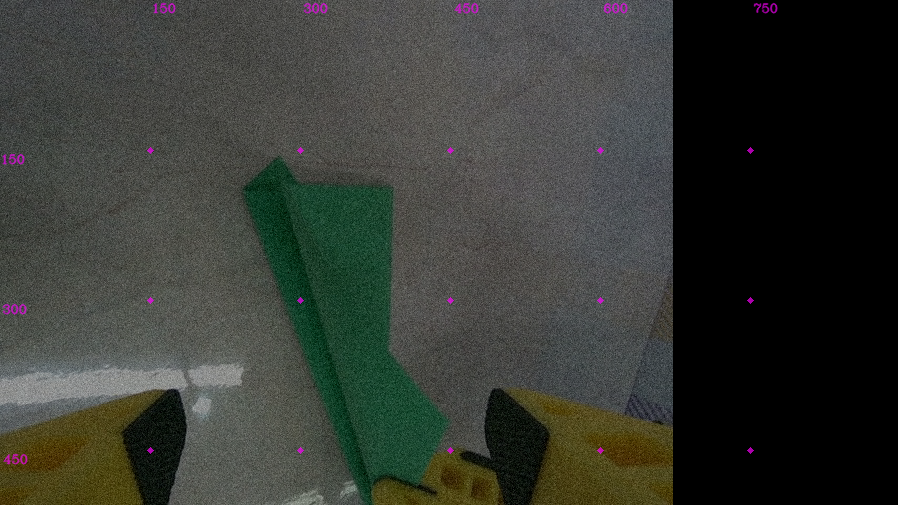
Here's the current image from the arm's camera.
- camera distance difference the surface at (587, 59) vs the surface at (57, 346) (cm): 15.4
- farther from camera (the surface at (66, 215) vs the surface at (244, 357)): surface at (244, 357)
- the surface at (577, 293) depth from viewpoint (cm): 35.5
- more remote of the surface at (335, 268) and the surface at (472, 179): surface at (472, 179)
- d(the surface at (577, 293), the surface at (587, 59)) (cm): 18.8
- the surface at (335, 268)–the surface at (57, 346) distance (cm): 10.3
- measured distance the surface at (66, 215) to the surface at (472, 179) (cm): 19.2
